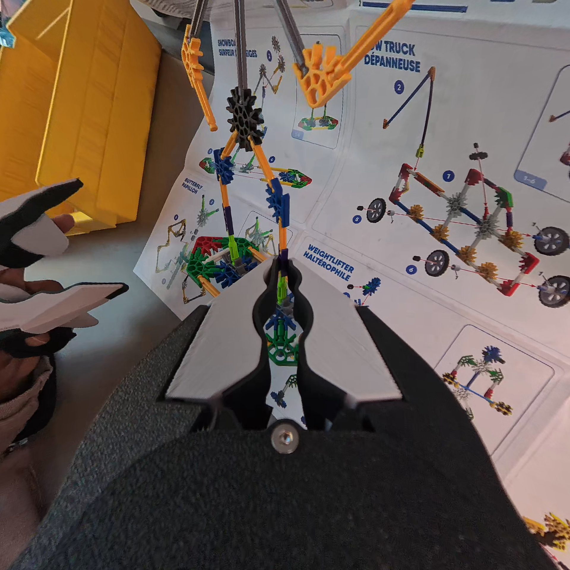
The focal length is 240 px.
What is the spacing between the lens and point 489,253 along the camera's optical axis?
5.85 inches

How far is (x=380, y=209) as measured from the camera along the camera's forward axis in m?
0.18

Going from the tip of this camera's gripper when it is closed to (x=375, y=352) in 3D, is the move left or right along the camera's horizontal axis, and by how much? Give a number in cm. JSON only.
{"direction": "right", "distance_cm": 2.9}

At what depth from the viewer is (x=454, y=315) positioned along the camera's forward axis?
6.25 inches

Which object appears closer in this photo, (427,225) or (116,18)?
(427,225)

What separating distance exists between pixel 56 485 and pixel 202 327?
1.469ft

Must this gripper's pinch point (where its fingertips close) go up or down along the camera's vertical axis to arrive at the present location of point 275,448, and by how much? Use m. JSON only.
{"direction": "down", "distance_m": 0.049}

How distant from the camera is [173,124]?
324mm

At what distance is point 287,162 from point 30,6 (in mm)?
435

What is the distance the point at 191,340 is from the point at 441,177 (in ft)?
0.54

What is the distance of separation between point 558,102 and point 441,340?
12.8cm

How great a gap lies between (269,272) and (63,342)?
0.695 feet

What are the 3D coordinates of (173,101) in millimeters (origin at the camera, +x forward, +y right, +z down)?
(330, -153, -253)

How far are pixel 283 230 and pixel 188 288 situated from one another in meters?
0.18

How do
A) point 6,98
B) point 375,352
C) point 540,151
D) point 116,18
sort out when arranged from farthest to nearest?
point 6,98
point 116,18
point 540,151
point 375,352

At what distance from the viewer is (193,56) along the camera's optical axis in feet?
0.35

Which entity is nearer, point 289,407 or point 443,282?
point 443,282

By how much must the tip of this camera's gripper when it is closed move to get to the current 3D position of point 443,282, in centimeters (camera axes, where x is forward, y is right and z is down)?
(1.1, 10.8, 1.3)

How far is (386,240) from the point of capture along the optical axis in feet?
0.60

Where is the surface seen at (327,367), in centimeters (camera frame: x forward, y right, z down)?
(7.2, 1.3, 2.5)

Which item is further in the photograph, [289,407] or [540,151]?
[289,407]

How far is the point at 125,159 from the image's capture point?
0.30 metres

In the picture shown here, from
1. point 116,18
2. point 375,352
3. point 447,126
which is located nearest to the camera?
point 375,352

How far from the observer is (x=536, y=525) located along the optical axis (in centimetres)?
13.0

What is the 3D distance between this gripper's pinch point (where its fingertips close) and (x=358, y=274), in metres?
0.07

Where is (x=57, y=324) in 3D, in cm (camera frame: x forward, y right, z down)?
(16.8, -16.0, 2.7)

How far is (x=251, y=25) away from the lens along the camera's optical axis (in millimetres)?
190
